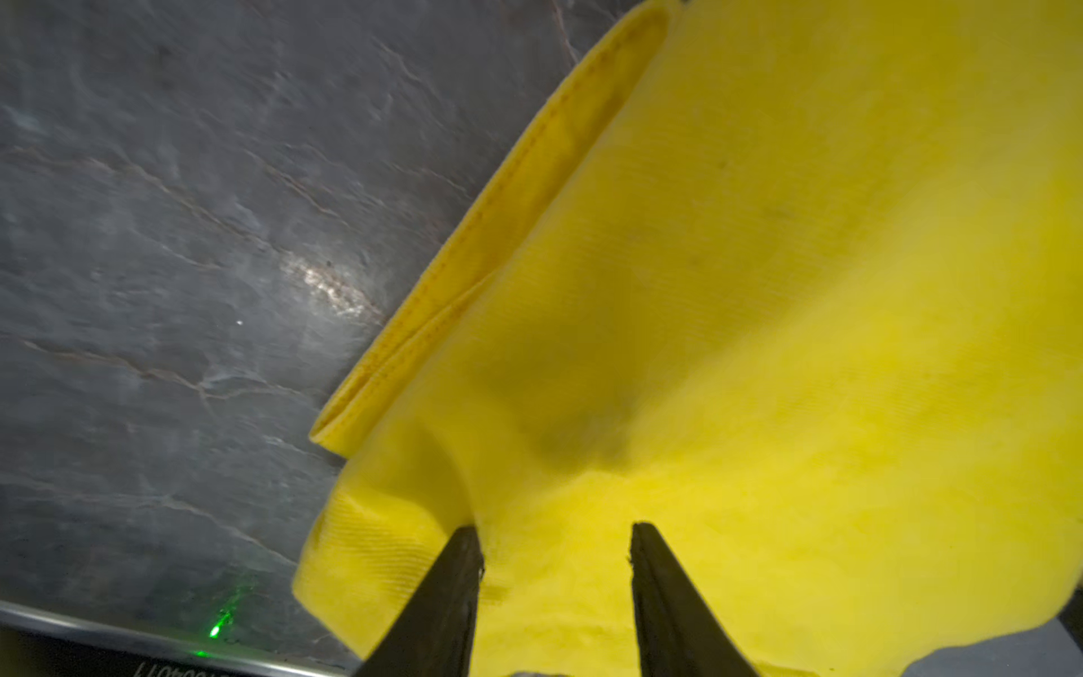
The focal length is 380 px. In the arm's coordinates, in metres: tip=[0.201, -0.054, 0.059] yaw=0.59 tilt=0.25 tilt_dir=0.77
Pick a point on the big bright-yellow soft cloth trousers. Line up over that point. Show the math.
Big bright-yellow soft cloth trousers: at (690, 374)
Spot straight below the gripper: (529, 490)
Gap right in the image: about 0.049 m
Gap up in the image: about 0.030 m
Image right, in the arm's axes = (cos(yaw), sin(yaw)) = (cos(0.59), sin(0.59)) = (0.831, 0.556)
Image up, in the arm's axes = (-sin(yaw), cos(yaw)) = (-0.556, 0.831)
Move = gap right * image right + gap up * image up = 0.049 * (0.831, 0.556) + 0.030 * (-0.556, 0.831) = (0.024, 0.052) m
Target = tip + move = (0.201, -0.054) + (0.024, 0.052) = (0.225, -0.002) m
Length of the move = sqrt(0.024^2 + 0.052^2) = 0.057 m
Lined up already (within 0.02 m)? 0.057 >= 0.02, so no
